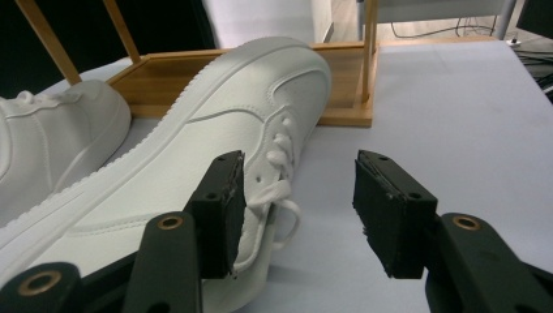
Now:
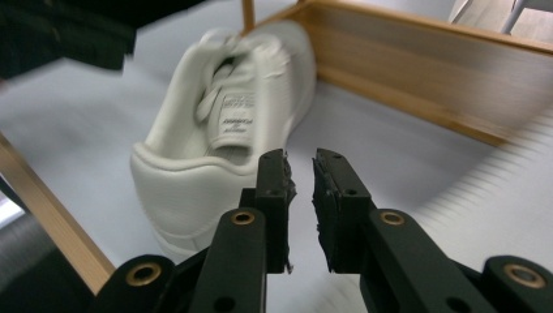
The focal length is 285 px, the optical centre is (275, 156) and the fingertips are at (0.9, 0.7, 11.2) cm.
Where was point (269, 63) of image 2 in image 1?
[6, 109]
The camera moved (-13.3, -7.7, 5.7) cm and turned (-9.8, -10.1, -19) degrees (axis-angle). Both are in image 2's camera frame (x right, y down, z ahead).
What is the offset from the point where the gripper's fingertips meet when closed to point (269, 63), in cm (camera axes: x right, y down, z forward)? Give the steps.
Match in image 1: (6, 109)
Lens distortion: small
Without the rotation = (6, 109) rotated by (9.8, 10.1, 19) degrees = (108, -6)
Parallax in x = 108 − 269 = -161 px
Pixels from centre = 108 − 275 = -167 px
Depth = (focal length × move right − pixels from centre × move ahead) / parallax = (285 × (-13.3) − (-167) × 5.7) / (-161) = (-3790.5 − (-951.9)) / (-161) = -2838.6 / (-161) = 17.6 cm
Right of the camera = (x − centre x) × depth / focal length = (269 − 275) × 17.6 / 285 = -0.4 cm
Down from the camera = (y − centre y) × depth / focal length = (63 − 156) × 17.6 / 285 = -5.7 cm
Offset = (right, down, depth) − fingertips = (-0.4, -5.7, 17.6) − (0.9, 0.7, 11.2) = (-1.3, -6.4, 6.4) cm
Between the fingers? no
